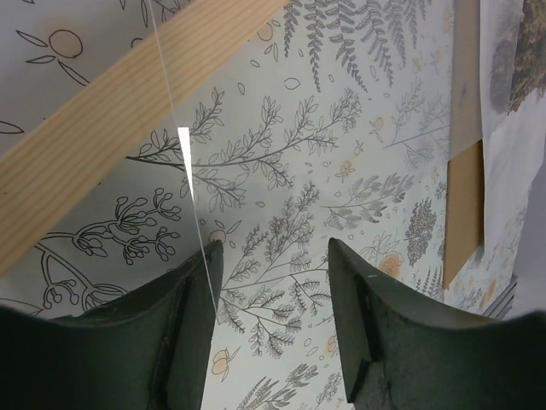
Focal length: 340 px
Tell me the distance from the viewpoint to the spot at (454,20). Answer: 25.9 cm
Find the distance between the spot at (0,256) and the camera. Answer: 8.3 cm
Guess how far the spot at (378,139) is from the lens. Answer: 22.4 cm
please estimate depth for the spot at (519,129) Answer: 44.1 cm
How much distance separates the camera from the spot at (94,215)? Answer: 11.5 cm
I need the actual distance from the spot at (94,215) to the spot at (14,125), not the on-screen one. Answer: 3.5 cm
